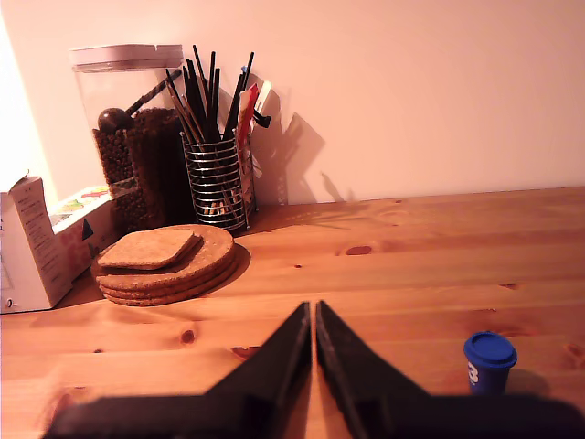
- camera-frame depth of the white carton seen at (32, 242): 41.2cm
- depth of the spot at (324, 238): 55.1cm
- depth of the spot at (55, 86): 63.0cm
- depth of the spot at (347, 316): 37.5cm
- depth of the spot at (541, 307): 36.4cm
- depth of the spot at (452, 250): 48.6cm
